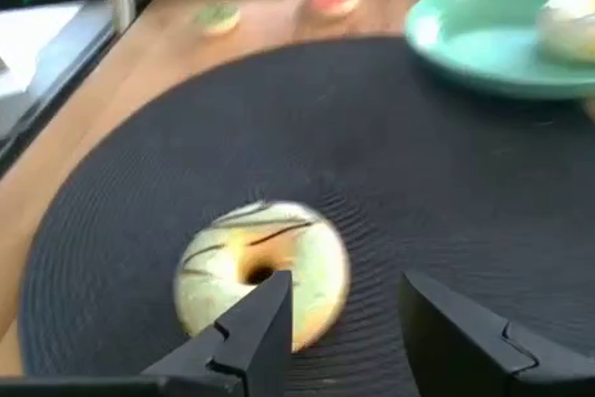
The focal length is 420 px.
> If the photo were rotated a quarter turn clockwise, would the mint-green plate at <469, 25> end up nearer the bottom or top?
bottom
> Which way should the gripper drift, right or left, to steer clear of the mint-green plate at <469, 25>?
left
